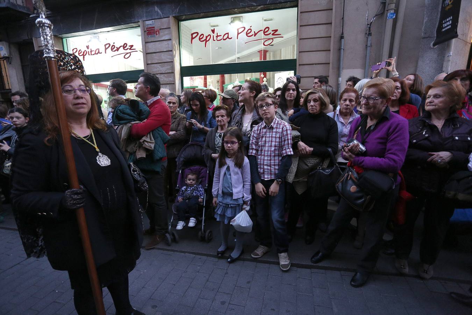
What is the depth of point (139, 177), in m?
2.227
